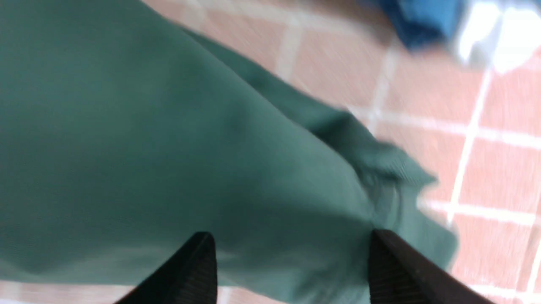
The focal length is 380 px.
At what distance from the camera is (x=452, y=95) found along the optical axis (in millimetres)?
189

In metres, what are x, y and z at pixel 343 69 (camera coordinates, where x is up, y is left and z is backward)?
(0.044, -0.032, -0.187)

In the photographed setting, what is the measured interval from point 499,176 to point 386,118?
64 millimetres

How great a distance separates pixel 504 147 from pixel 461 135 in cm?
2.3

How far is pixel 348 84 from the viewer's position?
189 millimetres

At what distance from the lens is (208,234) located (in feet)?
0.363

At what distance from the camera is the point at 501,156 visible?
7.61 inches

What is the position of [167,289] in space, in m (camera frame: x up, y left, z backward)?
(-0.028, 0.024, -0.082)

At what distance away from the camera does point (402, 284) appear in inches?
3.51

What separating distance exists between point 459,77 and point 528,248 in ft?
0.316

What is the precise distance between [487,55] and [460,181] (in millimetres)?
62

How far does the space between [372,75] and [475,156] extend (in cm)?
6.6

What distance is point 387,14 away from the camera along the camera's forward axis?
183 mm

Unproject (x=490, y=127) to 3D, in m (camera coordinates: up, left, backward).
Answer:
(0.016, -0.105, -0.191)

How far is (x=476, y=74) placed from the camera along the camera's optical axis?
0.189 meters

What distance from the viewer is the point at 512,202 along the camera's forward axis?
19.6cm

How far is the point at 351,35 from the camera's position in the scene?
18.4cm
